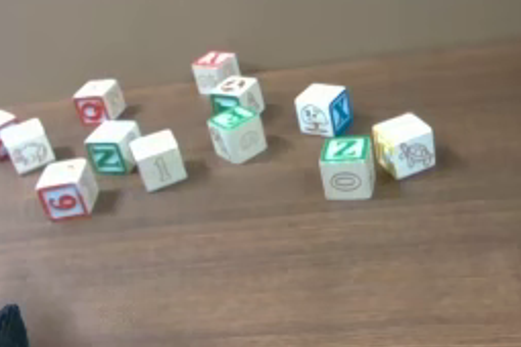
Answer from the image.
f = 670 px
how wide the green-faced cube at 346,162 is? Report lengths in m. 0.036
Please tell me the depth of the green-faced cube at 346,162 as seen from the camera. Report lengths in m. 0.422
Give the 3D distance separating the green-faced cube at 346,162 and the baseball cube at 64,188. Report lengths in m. 0.197
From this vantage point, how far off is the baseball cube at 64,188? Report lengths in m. 0.453
